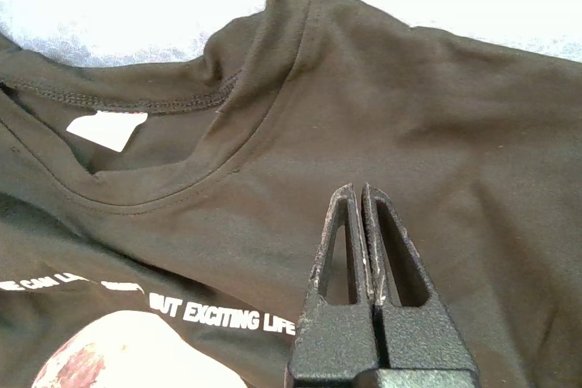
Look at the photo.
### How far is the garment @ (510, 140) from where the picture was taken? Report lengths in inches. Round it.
Estimated at 5in.

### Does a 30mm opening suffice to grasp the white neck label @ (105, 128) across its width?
yep

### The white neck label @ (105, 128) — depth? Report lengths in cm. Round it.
Maybe 17cm.

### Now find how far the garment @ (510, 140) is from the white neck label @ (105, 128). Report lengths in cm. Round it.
About 19cm.

